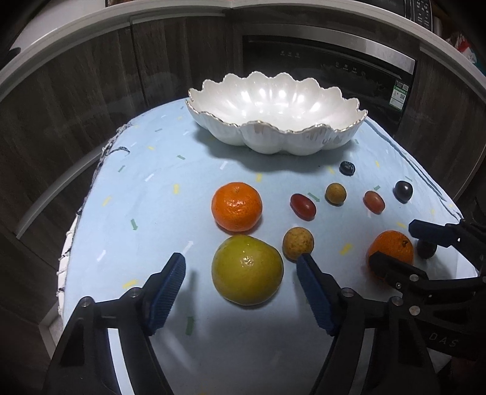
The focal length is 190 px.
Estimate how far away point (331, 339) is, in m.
0.100
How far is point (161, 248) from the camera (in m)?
0.157
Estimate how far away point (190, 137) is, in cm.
27.8
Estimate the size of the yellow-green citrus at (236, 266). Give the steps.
Actual span ≈ 4.5 cm
Edges: (213, 256), (279, 286)
Apparent span = sqrt((279 - 213)^2 + (286 - 256)^2) = 72 px
